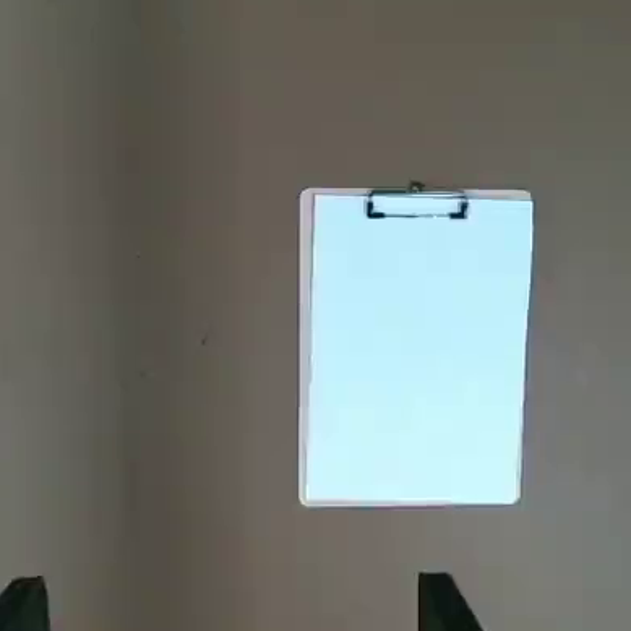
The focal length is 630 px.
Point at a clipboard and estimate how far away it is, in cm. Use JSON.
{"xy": [412, 270], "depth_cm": 60.4}
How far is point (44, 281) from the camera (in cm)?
60.0
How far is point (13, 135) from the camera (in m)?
0.587
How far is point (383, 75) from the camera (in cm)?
58.8
